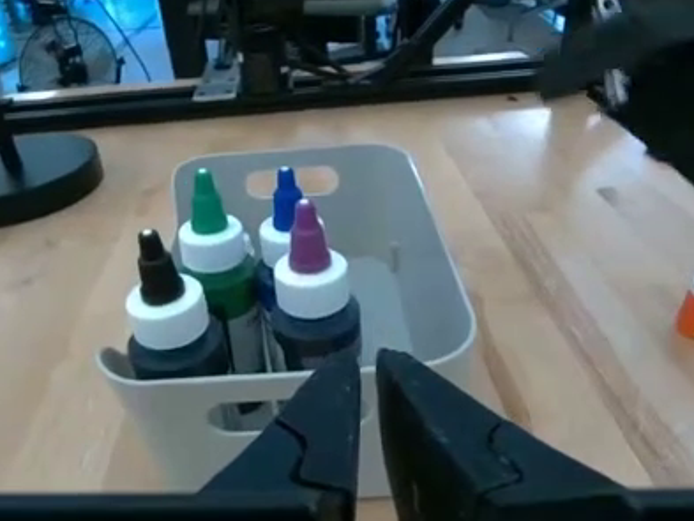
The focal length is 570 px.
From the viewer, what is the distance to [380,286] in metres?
0.37

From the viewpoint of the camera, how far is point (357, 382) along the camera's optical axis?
0.09 metres

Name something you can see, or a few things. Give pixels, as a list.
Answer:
- tray [419,278]

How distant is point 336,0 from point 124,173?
1.757ft

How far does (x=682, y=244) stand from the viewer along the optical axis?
0.41 m

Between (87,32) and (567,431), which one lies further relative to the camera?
(87,32)

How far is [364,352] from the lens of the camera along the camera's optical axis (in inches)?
12.80

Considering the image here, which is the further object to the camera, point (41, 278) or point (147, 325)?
point (41, 278)

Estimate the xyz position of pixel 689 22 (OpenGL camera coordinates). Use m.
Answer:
(0.131, 0.092, -0.229)

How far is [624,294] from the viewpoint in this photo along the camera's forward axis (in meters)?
0.37

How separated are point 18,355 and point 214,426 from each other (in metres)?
0.19

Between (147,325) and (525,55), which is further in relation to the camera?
(525,55)

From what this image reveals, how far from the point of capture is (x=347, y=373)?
9.3 centimetres

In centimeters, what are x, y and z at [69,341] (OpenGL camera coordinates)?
(-17.1, -5.0, -34.0)

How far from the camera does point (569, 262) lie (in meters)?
0.40

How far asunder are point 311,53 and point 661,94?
519mm

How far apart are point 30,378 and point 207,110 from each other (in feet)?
1.44

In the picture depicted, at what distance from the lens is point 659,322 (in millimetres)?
344
